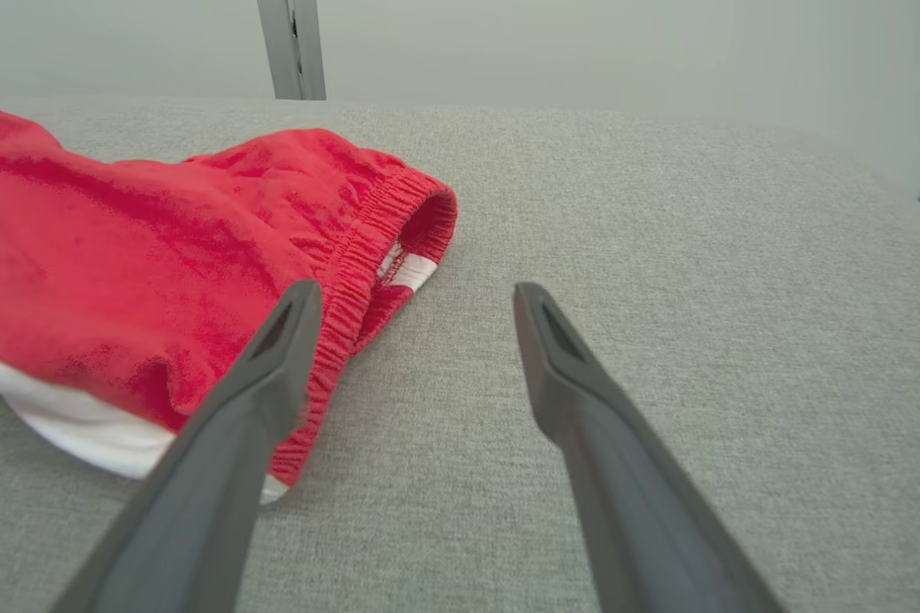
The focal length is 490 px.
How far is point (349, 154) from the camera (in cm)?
20.0
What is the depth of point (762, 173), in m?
0.304
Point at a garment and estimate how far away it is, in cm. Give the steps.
Location: (41, 273)
Endpoints: (81, 457), (129, 160)
Size in the image = sqrt((129 - 81)^2 + (457 - 160)^2) = 301 px
Actual size: about 10.6 cm
Distance from the camera = focal length * actual size / size in the image = 490 * 10.6 / 301 = 17.3 cm
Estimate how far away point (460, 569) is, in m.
0.137
